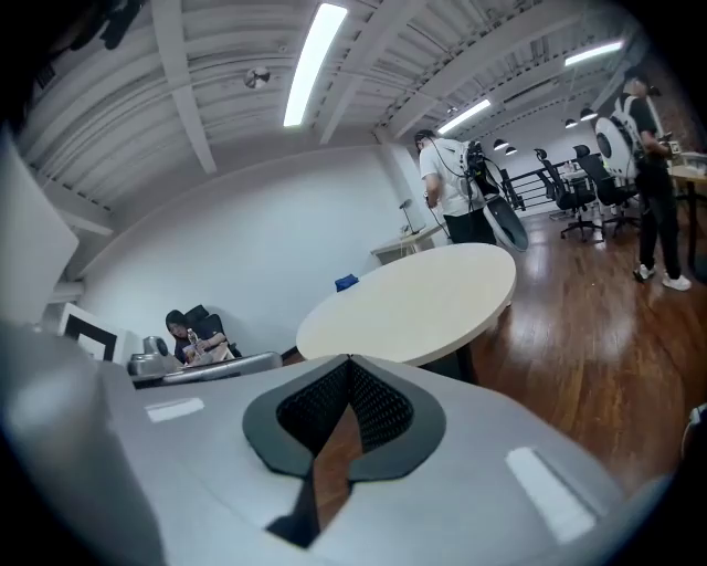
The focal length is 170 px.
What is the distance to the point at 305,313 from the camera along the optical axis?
208.4 centimetres

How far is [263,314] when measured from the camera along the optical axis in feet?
6.067

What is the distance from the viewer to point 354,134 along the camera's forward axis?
230.4 cm

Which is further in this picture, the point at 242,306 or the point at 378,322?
the point at 242,306

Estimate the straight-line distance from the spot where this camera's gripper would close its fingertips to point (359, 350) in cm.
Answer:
31.9

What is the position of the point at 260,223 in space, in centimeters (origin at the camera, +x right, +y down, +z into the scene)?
(-114.2, -66.0, 180.5)

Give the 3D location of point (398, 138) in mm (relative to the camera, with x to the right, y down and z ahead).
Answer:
(810, -2589, 2498)

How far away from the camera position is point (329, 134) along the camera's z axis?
6.197 feet

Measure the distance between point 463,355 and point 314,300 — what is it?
1.801m

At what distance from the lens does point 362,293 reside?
81.6 centimetres

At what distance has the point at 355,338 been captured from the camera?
461 millimetres

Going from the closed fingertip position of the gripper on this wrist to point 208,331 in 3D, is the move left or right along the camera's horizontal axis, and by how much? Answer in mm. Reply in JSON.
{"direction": "left", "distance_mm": 1550}

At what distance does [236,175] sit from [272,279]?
4.605 ft

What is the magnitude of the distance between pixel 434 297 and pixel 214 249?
2.194 meters

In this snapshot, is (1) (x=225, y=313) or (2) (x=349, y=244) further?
(2) (x=349, y=244)

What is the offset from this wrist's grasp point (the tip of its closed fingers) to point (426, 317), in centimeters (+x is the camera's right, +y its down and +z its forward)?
(19.1, 4.8, 29.1)

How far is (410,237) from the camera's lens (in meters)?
1.962

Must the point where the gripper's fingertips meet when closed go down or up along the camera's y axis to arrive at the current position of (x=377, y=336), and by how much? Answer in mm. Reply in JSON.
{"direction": "down", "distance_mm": 101}

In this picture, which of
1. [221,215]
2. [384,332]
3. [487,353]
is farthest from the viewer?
[221,215]

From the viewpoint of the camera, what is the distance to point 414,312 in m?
0.447

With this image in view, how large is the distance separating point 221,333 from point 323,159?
8.530 ft

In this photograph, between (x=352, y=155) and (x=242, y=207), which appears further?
(x=352, y=155)

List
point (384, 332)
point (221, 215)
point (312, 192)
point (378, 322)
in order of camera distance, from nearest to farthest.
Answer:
1. point (384, 332)
2. point (378, 322)
3. point (221, 215)
4. point (312, 192)

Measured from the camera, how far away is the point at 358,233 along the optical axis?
239.9 centimetres

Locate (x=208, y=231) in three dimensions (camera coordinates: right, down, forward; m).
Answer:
(-1.697, -0.543, 1.525)

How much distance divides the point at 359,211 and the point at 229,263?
6.211 ft

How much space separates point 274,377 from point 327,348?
0.431m
